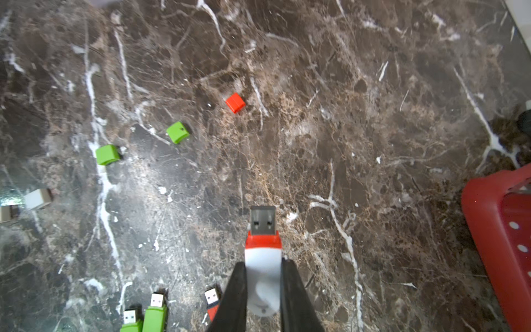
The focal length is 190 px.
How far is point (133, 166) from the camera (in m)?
0.210
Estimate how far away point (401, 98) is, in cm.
22.9
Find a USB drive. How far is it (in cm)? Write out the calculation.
Pixel: (155, 315)
Endpoints: (145, 311), (166, 315)
Span in pixels = √((166 − 145)² + (315 − 311)²) = 21 px
Physical span ≈ 2.2 cm
Distance = focal length × physical span ÷ span in pixels = 190 × 2.2 ÷ 21 = 19.9 cm
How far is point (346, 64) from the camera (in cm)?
23.0
